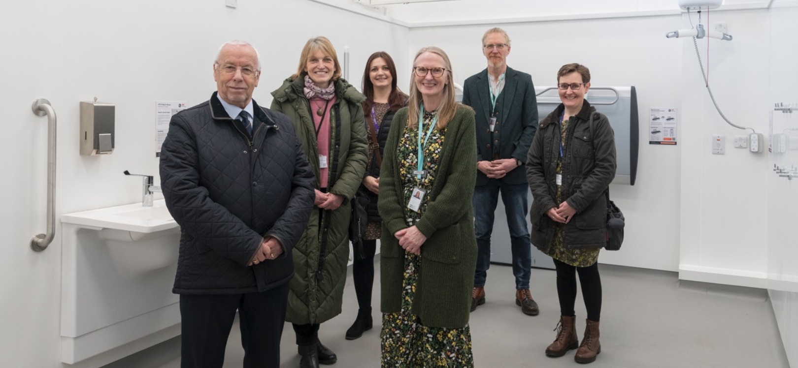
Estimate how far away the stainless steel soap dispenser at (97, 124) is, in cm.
264.6
